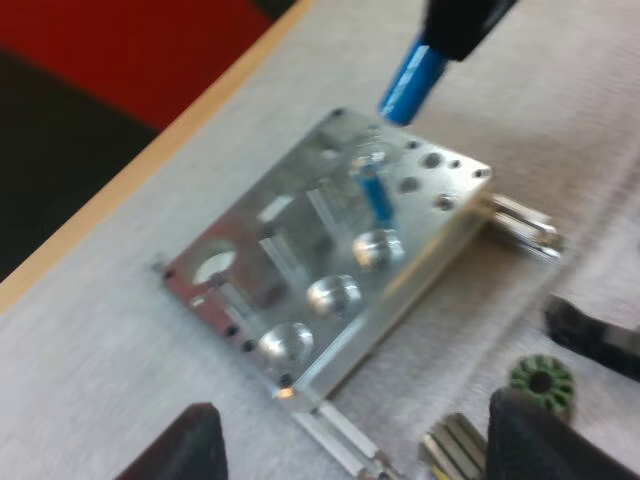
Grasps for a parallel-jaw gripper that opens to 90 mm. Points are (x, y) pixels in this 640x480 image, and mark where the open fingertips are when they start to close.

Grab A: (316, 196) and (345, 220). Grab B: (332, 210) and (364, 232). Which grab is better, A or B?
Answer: A

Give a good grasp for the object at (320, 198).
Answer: [[302, 207], [356, 209]]

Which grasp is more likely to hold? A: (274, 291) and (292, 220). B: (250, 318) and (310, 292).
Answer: A

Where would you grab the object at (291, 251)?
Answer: [[262, 255], [306, 244]]

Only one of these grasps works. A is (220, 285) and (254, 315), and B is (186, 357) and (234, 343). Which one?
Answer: A

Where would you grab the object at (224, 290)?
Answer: [[214, 305], [260, 296]]

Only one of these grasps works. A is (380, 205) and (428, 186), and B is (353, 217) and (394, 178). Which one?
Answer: B

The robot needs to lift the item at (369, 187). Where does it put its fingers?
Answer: [[354, 208], [401, 190]]

